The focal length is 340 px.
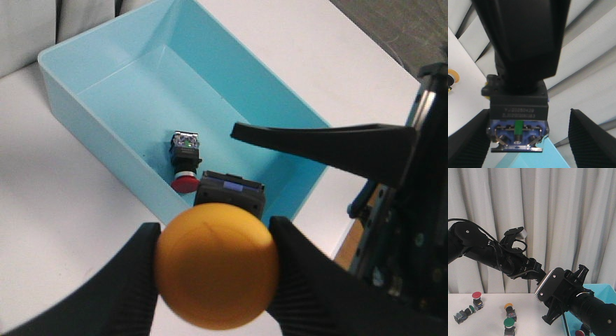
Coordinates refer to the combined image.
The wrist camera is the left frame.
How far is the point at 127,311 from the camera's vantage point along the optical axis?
7.7 centimetres

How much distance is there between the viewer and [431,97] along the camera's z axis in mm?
141

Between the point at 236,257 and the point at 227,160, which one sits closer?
the point at 236,257

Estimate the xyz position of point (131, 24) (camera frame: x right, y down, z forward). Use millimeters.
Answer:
(-120, -166, 448)

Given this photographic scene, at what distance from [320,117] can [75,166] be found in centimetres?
32.4

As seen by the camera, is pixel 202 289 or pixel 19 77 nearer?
pixel 202 289

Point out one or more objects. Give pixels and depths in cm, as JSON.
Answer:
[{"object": "red button", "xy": [185, 168], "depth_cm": 44.8}, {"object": "yellow button", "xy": [215, 275], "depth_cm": 9.7}, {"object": "turquoise box", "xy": [105, 97], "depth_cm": 47.9}]

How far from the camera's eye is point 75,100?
35.9cm

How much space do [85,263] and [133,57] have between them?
0.30 meters

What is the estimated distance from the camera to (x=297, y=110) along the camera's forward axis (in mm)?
484

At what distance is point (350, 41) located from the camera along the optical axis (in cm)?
79.0

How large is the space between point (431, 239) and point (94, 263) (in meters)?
0.35

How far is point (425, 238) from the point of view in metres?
0.14

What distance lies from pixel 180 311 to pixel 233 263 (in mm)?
20

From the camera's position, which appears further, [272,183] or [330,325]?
[272,183]

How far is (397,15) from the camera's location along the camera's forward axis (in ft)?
3.17

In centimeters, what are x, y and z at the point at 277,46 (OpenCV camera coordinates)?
(10.4, -20.6, 67.0)

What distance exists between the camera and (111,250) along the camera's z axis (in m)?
0.40
